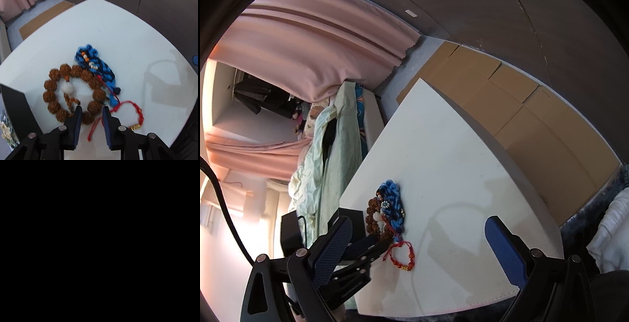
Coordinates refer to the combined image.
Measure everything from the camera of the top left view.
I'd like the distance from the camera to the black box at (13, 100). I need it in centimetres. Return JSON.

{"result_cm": 10.3}

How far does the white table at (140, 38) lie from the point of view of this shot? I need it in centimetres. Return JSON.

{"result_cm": 17.7}

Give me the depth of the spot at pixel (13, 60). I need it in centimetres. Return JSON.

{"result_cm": 16.6}

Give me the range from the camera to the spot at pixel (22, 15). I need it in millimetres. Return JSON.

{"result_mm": 936}

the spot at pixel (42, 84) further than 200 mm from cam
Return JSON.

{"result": false}

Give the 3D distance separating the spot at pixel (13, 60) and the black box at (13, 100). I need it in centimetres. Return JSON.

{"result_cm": 12.3}

